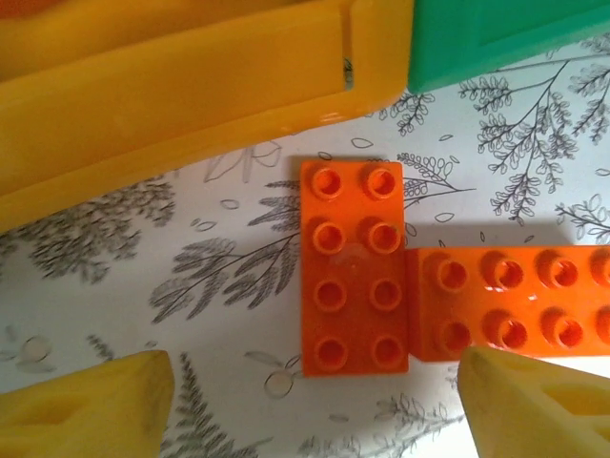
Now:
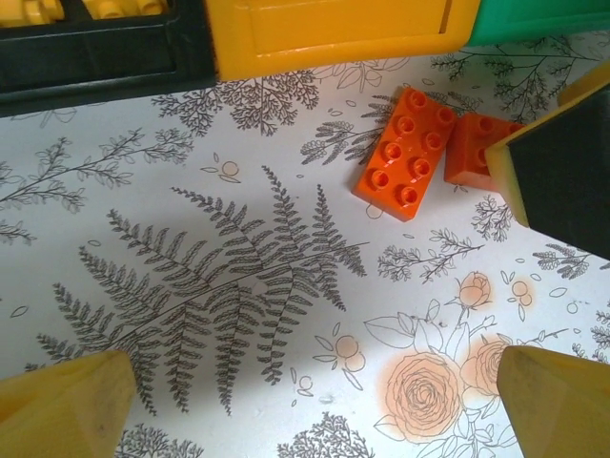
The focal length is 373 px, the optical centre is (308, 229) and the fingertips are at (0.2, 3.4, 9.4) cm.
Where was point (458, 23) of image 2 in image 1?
[379, 65]
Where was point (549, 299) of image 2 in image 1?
out of view
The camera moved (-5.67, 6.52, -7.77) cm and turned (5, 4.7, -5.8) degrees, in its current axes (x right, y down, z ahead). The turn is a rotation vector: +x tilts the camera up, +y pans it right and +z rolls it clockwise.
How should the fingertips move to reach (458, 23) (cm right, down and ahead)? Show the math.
In image 1: (379, 65)
Lens distortion: small
Corrected for the turn = (379, 65) rotated by (-5, -4.7, 5.8) degrees = (360, 110)
Shift in x = 360 - 458 = -98 px
Pixels from centre = 360 - 308 = 52 px
Depth = (focal length · move right - pixels from centre · move ahead) / shift = (373 · (-5.67) - 52 · (-7.77)) / (-98) = (-2114.91 - (-404.04)) / (-98) = -1710.87 / (-98) = 17.5 cm
Right of the camera ≈ 7.1 cm
Down from the camera ≈ -9.9 cm
Offset = (right, down, depth) - fingertips = (7.1, -9.9, 17.5) - (0.2, 3.4, 9.4) = (6.9, -13.3, 8.1) cm
If I closed now, would that point be between the fingertips? no
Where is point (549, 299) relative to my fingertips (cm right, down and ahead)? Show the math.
In image 1: out of view, so can't triangulate
Depth by eye ≈ 19.5 cm
Right of the camera ≈ 12.8 cm
Down from the camera ≈ 3.7 cm
Offset = (right, down, depth) - fingertips = (12.8, 3.7, 19.5) - (0.2, 3.4, 9.4) = (12.6, 0.3, 10.1) cm
If I closed now, would that point be between the fingertips? no
